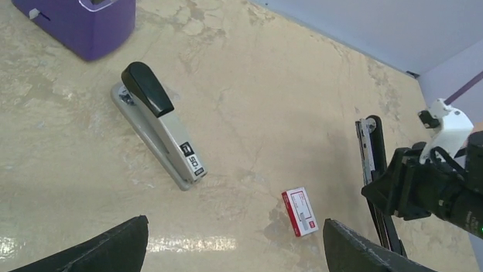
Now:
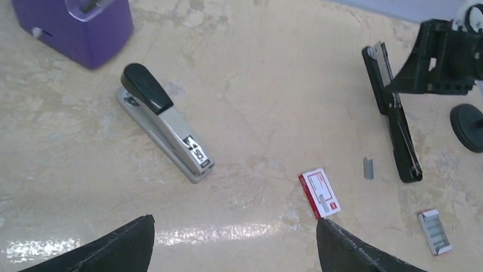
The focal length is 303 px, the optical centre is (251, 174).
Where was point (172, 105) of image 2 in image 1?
[172, 109]
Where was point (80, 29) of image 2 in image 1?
[84, 19]
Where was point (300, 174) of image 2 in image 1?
[284, 191]
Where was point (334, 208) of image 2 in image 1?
[313, 226]
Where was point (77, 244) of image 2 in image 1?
[56, 245]
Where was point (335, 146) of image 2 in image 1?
[315, 167]
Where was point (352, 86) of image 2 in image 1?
[332, 113]
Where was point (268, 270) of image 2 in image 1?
out of view
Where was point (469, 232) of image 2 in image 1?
[423, 258]
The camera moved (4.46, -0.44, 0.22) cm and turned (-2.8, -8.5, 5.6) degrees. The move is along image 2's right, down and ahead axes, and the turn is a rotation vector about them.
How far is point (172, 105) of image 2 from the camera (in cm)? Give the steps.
Match in image 1: (172, 109)
Lens distortion: small
With the camera's turn undone = (172, 109) rotated by (2.8, 8.5, -5.6) degrees = (211, 101)
Parallax in x = 211 − 172 = 39 px
Pixels from centre = 211 − 251 = -40 px
Depth = (focal length × move right − pixels from centre × move ahead) ÷ parallax = (303 × 4.46 − (-40) × 0.22) ÷ 39 = (1351.38 − (-8.8)) ÷ 39 = 1360.18 ÷ 39 = 34.9 cm
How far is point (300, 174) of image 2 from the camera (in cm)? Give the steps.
Match in image 1: (284, 191)
Lens distortion: small
With the camera's turn undone = (284, 191) rotated by (2.8, 8.5, -5.6) degrees = (331, 171)
Parallax in x = 331 − 300 = 31 px
Pixels from centre = 331 − 251 = 80 px
Depth = (focal length × move right − pixels from centre × move ahead) ÷ parallax = (303 × 4.46 − 80 × 0.22) ÷ 31 = (1351.38 − 17.6) ÷ 31 = 1333.78 ÷ 31 = 43.0 cm
